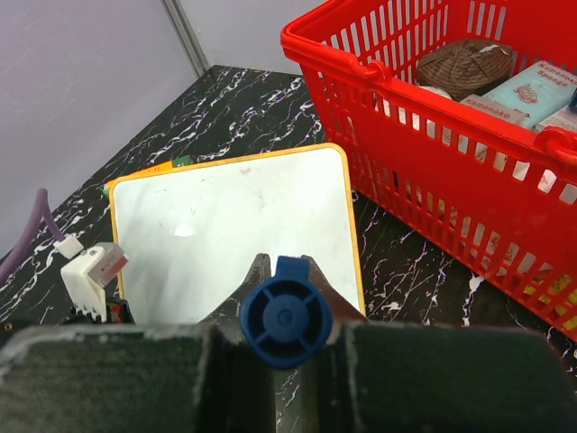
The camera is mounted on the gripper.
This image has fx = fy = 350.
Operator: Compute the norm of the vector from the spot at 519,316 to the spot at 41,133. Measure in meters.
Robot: 0.813 meters.
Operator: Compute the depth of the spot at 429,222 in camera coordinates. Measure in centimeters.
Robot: 41.2 centimeters.
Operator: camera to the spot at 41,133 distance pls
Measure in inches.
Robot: 25.8 inches.
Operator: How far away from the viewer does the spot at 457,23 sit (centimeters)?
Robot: 51.3 centimeters.
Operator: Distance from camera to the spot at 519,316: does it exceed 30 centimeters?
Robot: Yes.
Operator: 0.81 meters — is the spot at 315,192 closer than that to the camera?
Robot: Yes.
